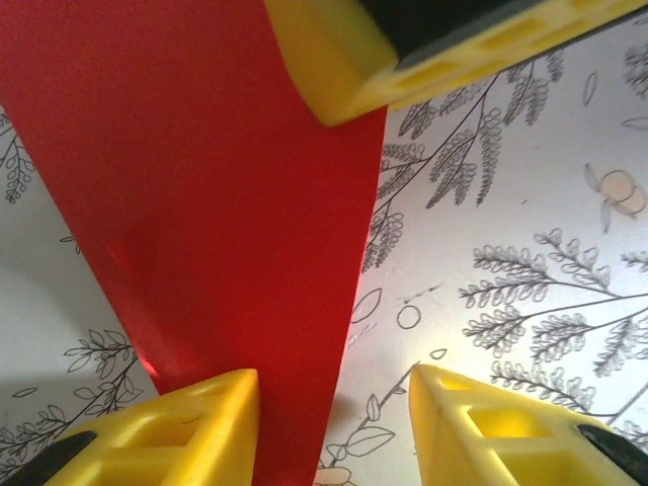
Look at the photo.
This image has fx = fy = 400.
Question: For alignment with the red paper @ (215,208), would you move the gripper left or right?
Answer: Left.

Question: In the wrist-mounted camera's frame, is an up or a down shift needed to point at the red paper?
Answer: Up.

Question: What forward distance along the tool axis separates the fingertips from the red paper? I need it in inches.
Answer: 1.0 in.

